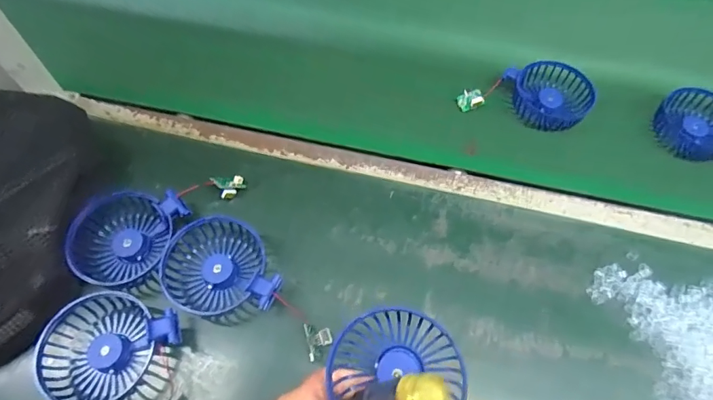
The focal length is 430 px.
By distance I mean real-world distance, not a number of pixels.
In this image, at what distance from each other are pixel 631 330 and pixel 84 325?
1.566 ft

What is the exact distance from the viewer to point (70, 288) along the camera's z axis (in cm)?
37.9

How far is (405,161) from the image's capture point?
1.574ft

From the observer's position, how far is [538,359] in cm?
37.2

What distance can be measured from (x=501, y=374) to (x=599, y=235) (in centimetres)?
17.3

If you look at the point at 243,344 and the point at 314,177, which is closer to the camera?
the point at 243,344

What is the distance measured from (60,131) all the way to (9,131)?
0.037 metres

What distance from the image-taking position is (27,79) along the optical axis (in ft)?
1.482

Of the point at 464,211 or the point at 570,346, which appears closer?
the point at 570,346

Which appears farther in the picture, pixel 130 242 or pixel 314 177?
pixel 314 177

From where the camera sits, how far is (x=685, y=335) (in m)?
0.372

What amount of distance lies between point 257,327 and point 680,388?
1.183ft

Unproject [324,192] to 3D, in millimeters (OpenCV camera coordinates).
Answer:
(-33, -8, 448)

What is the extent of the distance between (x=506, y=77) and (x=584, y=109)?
0.309 ft

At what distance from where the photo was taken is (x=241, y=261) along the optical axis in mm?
405

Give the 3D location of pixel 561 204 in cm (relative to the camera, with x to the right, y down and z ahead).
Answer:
(21.3, 0.5, 44.9)

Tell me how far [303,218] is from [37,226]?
22.9cm

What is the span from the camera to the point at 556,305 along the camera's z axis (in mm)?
394

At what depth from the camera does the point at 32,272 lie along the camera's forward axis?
36.2 cm

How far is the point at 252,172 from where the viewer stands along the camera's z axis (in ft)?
1.492

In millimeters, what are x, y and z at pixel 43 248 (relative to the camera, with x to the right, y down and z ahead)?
(-268, 42, 370)
